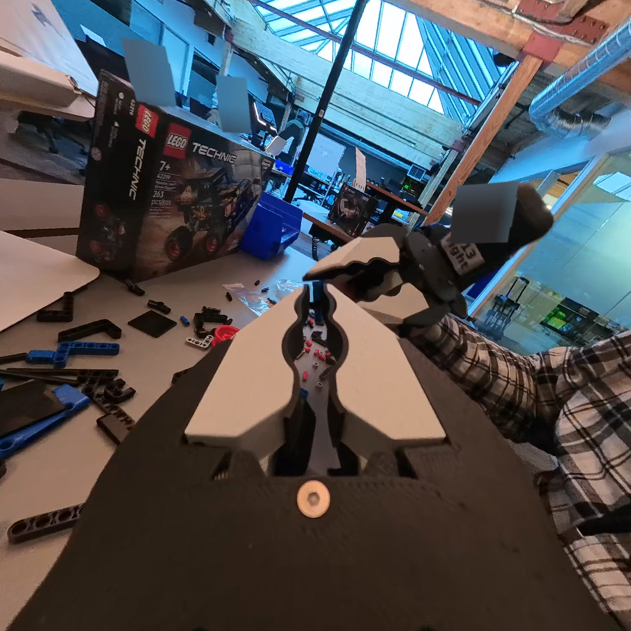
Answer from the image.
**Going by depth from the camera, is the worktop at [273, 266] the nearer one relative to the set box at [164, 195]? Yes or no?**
no

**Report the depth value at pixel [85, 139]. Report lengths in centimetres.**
320.6 centimetres

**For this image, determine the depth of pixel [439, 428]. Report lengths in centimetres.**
6.5 centimetres

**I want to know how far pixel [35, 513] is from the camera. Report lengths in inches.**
5.4 inches

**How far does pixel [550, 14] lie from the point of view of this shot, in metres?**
2.752 metres

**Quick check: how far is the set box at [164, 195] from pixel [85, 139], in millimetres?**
4402 millimetres

